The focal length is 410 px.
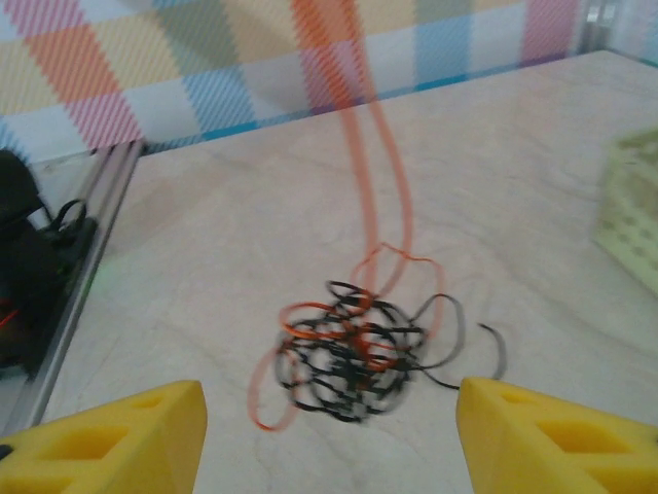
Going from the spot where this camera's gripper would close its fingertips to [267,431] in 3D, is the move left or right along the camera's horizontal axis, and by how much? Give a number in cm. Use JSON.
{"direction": "left", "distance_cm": 3.5}

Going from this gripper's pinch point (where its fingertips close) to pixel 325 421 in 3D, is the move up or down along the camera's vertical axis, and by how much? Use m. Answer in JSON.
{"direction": "down", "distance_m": 0.068}

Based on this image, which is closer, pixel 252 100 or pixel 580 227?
pixel 580 227

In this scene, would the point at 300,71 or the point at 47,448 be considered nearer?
the point at 47,448

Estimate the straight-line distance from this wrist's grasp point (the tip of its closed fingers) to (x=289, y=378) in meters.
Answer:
0.18

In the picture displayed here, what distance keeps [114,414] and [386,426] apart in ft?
0.62

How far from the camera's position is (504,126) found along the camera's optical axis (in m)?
0.47

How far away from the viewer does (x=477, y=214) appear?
14.21 inches

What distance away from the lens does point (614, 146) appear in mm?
263

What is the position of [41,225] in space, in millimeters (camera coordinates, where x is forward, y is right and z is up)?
(449, -317, 25)

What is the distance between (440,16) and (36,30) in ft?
1.78

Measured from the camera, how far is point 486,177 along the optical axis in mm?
401

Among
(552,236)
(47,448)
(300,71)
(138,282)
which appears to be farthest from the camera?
(300,71)

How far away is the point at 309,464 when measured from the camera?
0.733 feet

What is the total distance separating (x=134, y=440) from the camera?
6.5 cm

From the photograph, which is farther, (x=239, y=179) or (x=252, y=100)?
(x=252, y=100)

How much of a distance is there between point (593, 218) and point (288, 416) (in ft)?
0.95

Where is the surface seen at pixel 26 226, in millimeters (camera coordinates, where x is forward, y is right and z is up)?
(331, -246, 18)

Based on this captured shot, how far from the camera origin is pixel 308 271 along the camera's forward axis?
13.43 inches

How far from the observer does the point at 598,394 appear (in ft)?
0.74

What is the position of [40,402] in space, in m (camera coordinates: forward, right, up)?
(0.283, -0.201, -0.109)

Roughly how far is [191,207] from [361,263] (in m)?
0.22

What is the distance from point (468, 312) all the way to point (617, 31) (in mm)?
600

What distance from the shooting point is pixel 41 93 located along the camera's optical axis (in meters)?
0.55

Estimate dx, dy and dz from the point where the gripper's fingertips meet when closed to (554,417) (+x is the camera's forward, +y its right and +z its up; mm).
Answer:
(-22, 39, 5)

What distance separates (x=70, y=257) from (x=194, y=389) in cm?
38.1

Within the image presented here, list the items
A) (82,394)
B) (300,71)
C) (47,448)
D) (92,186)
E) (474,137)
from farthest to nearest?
(300,71) > (92,186) > (474,137) > (82,394) > (47,448)
